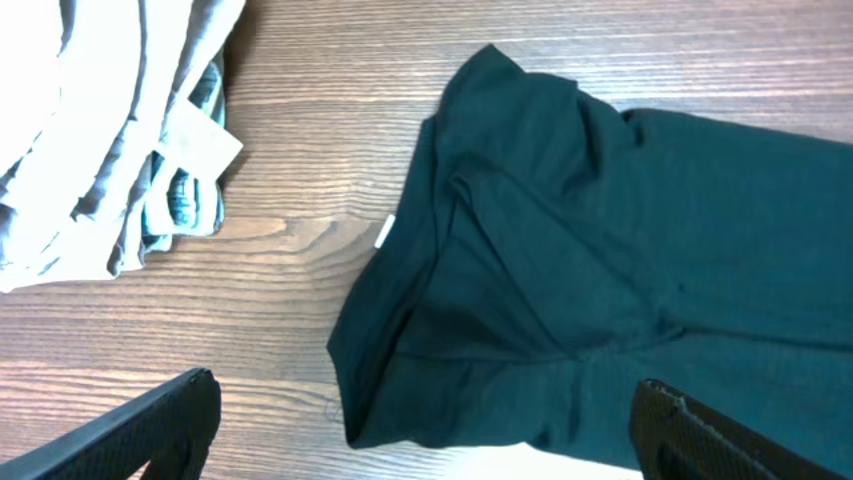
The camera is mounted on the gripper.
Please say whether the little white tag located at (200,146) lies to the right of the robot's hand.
nope
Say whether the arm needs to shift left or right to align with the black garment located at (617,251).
right
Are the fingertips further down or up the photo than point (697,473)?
up
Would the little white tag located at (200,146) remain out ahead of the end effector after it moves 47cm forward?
nope
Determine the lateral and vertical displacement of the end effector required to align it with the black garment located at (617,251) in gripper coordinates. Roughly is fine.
13cm to the right, then 7cm down
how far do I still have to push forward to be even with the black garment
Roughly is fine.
20cm
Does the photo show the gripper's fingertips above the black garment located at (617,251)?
nope
